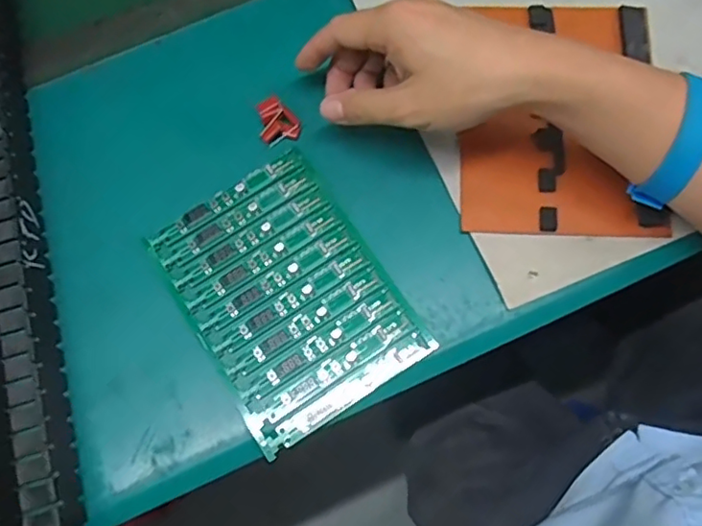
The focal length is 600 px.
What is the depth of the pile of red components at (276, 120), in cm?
41.1
